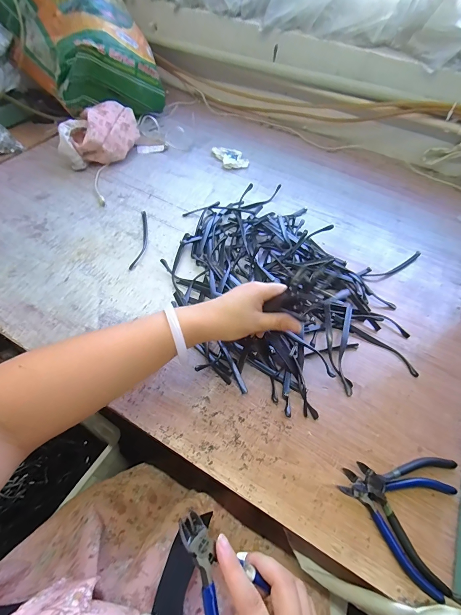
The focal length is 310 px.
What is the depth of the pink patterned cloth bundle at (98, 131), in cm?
66.2
